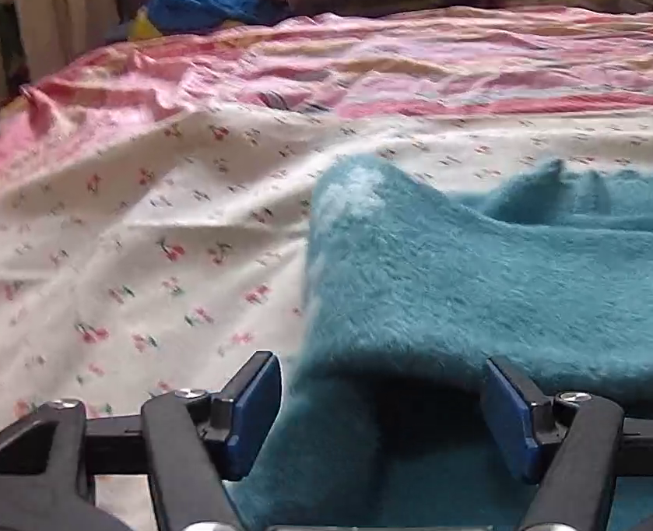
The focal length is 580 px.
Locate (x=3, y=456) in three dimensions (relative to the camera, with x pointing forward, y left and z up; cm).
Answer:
(8.0, 5.3, -3.1)

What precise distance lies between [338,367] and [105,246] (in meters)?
0.211

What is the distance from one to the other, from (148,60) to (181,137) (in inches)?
23.31

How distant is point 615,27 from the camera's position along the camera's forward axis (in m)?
0.765

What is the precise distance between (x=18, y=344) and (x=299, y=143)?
27.2 centimetres

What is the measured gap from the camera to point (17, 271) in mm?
357

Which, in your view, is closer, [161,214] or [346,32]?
[161,214]

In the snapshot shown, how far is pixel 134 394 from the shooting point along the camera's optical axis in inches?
9.50

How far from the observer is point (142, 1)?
1.878 m

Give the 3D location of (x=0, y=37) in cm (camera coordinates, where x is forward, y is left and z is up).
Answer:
(189.5, 130.5, 86.2)

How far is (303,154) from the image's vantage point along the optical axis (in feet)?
1.485

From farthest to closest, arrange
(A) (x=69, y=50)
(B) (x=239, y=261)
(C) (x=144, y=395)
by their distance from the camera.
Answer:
(A) (x=69, y=50) > (B) (x=239, y=261) > (C) (x=144, y=395)

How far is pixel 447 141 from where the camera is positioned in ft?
1.461

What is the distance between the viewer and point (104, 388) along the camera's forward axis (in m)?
0.244

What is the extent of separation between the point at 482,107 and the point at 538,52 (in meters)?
0.235

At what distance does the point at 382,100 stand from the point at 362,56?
19.4 centimetres

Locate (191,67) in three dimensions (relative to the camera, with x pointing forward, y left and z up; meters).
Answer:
(0.786, 0.199, 0.281)

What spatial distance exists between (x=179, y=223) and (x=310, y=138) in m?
0.166

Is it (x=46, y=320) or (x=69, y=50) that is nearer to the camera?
(x=46, y=320)

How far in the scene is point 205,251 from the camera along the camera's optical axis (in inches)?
13.20

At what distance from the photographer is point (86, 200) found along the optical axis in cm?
42.1

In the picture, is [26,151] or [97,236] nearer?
[97,236]

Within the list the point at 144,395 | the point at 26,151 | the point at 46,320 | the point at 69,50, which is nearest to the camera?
the point at 144,395
